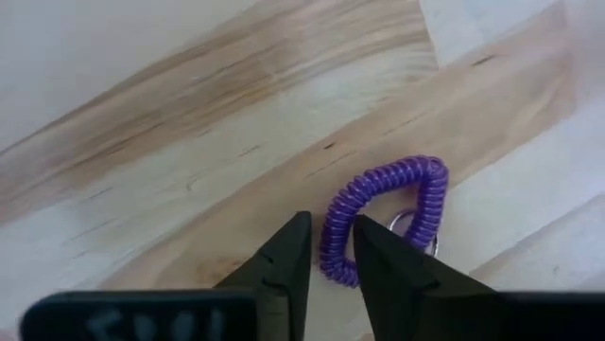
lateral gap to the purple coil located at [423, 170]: Right: 2.9 cm.
